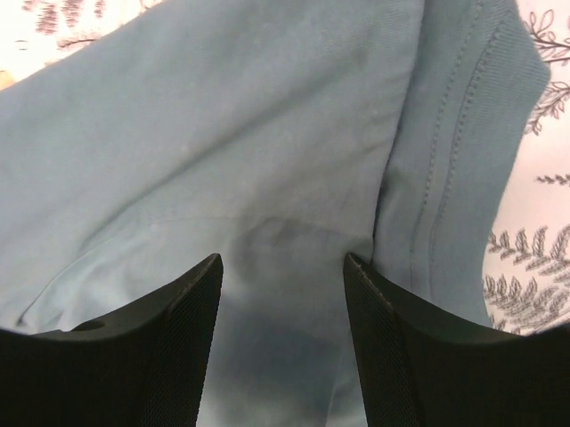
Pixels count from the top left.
In the pointing direction, the distance still to close between the jaws and the cloth at 234,129 is 1.5 inches.
